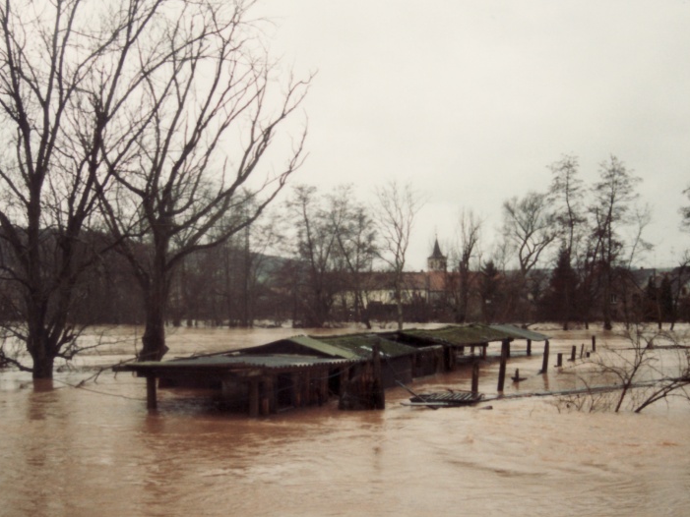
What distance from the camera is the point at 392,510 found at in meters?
11.5

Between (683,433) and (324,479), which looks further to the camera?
(683,433)

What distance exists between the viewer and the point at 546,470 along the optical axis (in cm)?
1416

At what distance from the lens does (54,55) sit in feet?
89.4

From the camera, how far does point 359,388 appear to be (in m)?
22.7

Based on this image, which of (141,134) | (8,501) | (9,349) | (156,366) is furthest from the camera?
(9,349)

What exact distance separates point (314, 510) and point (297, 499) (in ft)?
2.31

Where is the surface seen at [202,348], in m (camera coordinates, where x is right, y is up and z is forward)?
(-7.76, -4.90, 47.45)

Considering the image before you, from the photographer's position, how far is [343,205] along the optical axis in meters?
78.9

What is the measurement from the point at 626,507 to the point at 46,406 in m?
16.7

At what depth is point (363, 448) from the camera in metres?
16.4

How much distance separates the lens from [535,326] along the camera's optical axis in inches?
3014

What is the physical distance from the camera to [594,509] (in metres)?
11.5

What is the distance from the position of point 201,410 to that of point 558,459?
10577mm

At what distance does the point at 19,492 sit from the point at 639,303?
5583 centimetres

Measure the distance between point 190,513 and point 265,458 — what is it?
418cm

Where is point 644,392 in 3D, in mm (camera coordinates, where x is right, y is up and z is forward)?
(8276, -3726, 24620)

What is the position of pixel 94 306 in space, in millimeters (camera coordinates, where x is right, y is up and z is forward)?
(-10273, -1961, 35710)

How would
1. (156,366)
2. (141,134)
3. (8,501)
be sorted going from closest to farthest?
1. (8,501)
2. (156,366)
3. (141,134)

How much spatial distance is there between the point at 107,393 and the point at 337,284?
5186cm

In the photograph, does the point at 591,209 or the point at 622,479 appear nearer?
the point at 622,479

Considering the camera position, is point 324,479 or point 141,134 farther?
point 141,134

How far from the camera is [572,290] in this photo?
2952 inches
